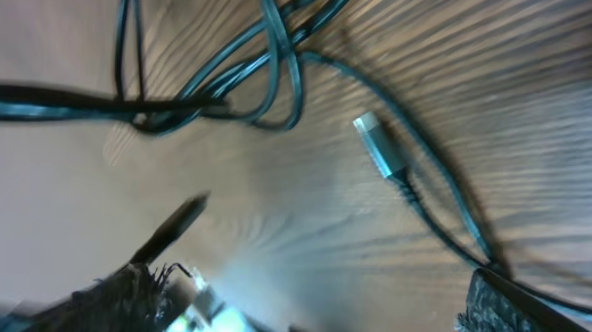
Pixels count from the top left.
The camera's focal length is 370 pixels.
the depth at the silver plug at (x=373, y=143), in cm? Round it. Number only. 16
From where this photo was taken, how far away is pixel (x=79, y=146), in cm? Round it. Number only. 81
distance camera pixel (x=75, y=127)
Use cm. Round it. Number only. 80
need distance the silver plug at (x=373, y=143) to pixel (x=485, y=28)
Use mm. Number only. 66
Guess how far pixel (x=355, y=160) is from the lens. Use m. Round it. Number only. 0.18
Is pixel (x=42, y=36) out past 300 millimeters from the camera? Yep
